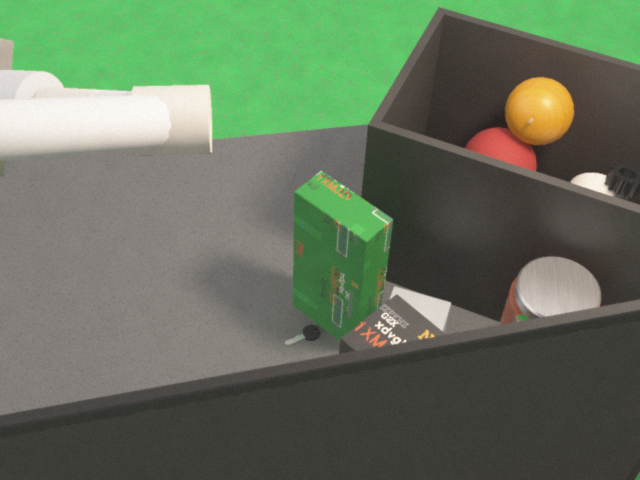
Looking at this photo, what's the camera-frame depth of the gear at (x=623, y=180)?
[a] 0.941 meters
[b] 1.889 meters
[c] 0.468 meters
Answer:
a
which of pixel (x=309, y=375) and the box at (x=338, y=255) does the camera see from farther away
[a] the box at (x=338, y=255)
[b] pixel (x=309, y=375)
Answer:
a
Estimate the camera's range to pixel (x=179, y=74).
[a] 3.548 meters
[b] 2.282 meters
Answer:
b
